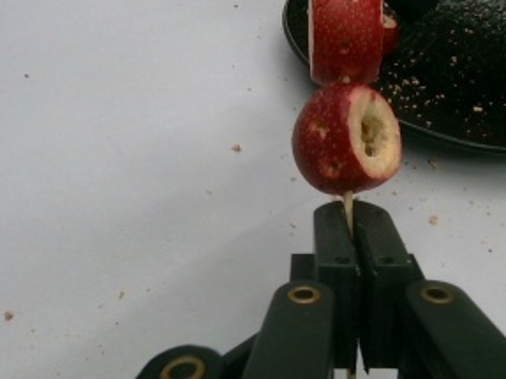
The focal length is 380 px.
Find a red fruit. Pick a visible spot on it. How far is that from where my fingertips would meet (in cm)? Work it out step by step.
Where the fingertips would meet: at (341, 237), depth ≈ 11.4 cm
Red fruit: at (346, 131), depth ≈ 7.7 cm
Forward = object depth - fingertip depth = 7.7 - 11.4 = -3.7 cm
Right of the fingertips ≈ -0.2 cm
Down from the fingertips ≈ -2.4 cm
Distance = √(forward² + right² + down²) = √((-3.7)² + (-0.2)² + (-2.4)²) = 4.4 cm
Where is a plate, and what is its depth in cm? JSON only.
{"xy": [501, 81], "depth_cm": 23.2}
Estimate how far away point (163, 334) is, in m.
0.128
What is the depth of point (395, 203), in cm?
17.5
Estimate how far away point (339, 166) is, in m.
0.081
